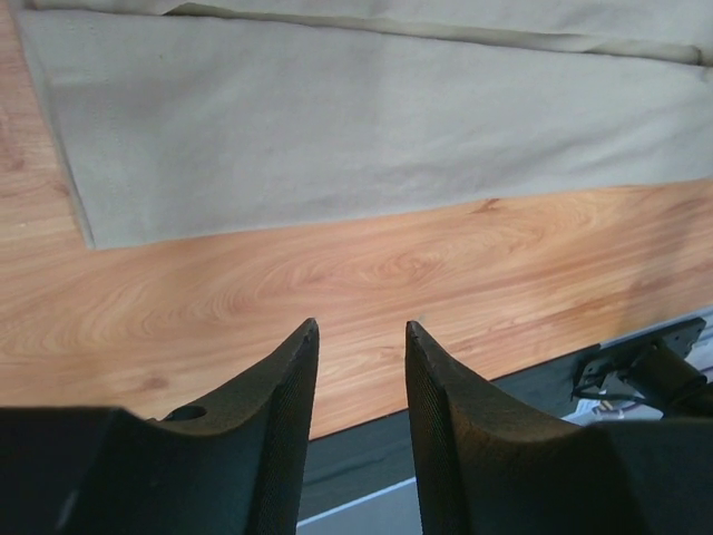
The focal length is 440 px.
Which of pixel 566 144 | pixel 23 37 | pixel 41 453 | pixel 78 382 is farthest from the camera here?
pixel 566 144

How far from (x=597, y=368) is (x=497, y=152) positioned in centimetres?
33.4

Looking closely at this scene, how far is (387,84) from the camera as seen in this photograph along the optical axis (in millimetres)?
238

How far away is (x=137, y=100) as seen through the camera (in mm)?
200

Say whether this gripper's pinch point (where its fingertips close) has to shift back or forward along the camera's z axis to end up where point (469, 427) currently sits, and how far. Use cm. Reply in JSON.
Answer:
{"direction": "back", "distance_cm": 8.4}

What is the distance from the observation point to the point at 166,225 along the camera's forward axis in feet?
0.76

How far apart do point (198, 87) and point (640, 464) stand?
226 mm

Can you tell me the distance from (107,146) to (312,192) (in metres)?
0.11

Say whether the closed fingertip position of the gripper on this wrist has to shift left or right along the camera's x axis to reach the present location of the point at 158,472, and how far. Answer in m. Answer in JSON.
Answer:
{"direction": "left", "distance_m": 0.018}

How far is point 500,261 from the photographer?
353 mm

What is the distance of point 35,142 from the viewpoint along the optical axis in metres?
0.19

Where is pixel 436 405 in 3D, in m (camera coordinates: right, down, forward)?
(0.014, 0.026, 0.085)

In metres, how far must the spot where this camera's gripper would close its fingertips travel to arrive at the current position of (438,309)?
0.22

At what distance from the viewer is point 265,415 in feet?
0.23

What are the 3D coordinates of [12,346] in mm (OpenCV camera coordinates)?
(-196, 42, 240)

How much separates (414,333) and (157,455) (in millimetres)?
98

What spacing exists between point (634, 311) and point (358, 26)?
436 mm

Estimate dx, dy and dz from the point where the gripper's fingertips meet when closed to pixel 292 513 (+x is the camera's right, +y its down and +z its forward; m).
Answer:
(-0.015, 0.034, -0.053)

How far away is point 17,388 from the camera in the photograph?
0.834ft

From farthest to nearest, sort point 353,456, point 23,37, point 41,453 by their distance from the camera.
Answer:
point 353,456 > point 23,37 > point 41,453

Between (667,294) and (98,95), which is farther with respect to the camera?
(667,294)

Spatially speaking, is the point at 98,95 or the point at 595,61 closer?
the point at 98,95

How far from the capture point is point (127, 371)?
0.909 feet

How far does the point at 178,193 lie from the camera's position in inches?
8.96

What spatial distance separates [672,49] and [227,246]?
0.33m

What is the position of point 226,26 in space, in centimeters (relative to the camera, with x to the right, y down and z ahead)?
(-6.3, -11.2, 19.7)

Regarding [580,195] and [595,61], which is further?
[580,195]
